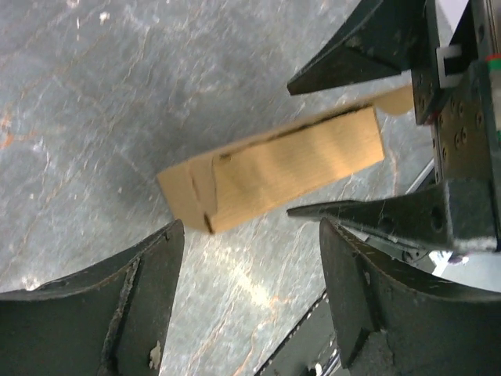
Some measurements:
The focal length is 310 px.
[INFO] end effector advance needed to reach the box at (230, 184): 5.3cm
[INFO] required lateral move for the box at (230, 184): Left
